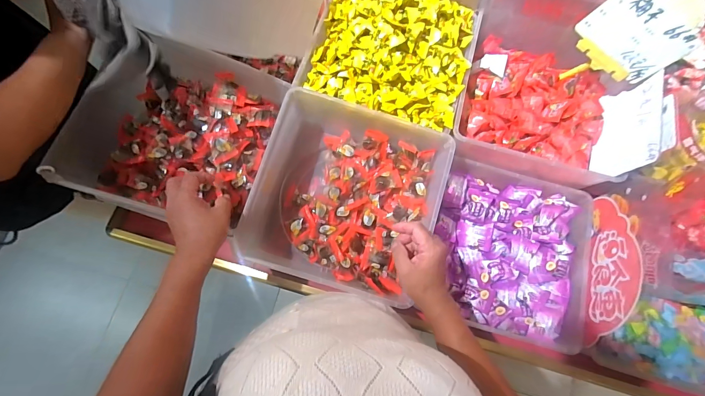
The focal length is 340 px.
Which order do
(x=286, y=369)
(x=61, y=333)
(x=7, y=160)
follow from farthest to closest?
(x=61, y=333) → (x=7, y=160) → (x=286, y=369)

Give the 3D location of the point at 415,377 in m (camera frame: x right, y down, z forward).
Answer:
(0.053, 0.150, 0.279)

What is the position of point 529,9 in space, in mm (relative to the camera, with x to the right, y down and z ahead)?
(332, -355, 634)

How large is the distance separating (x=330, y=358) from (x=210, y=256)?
243 millimetres

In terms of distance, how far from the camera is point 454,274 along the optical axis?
0.629 metres

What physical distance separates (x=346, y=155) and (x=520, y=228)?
0.361 meters

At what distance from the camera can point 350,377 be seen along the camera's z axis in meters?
0.267

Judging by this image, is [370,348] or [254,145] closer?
[370,348]

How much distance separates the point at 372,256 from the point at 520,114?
393mm

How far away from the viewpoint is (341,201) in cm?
64.1

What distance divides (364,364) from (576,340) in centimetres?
45.7

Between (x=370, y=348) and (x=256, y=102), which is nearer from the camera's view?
(x=370, y=348)

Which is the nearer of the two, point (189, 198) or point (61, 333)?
point (189, 198)

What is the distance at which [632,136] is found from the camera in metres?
0.564

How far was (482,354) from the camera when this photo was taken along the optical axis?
1.440 feet

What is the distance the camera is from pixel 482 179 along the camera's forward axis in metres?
0.667

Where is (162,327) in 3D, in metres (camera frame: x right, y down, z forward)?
(-0.227, 0.154, 0.400)

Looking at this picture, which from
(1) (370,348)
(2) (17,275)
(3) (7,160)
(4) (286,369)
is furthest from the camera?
(2) (17,275)

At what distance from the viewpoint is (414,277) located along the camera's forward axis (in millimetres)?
450

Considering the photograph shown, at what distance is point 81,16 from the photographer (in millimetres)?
464

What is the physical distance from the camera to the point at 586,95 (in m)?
0.681

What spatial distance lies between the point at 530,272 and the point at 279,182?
1.639 ft

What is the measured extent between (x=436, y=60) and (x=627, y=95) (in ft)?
1.161
